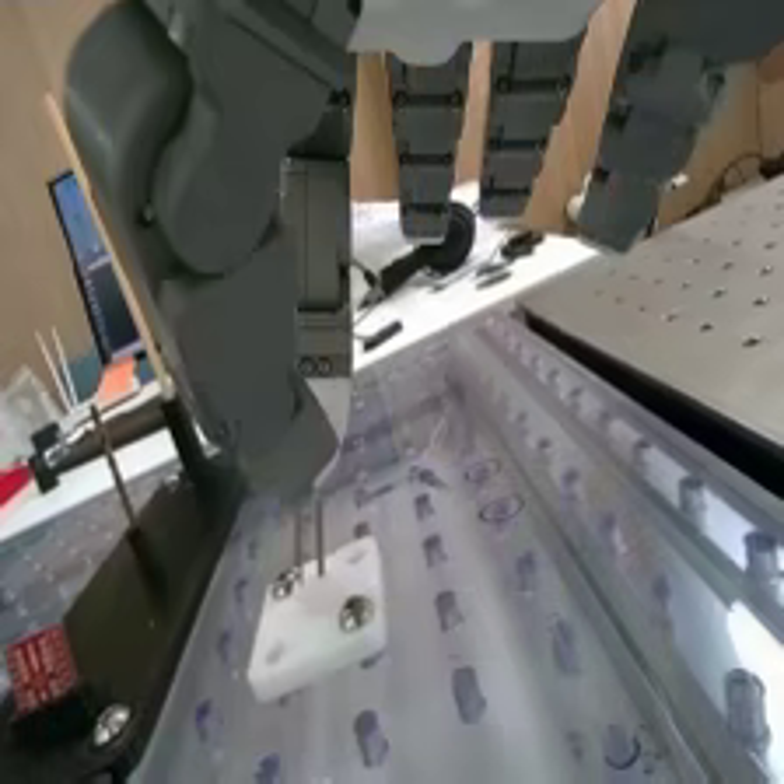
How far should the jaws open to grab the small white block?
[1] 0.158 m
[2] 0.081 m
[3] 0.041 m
[3]
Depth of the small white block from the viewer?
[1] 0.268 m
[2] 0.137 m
[2]
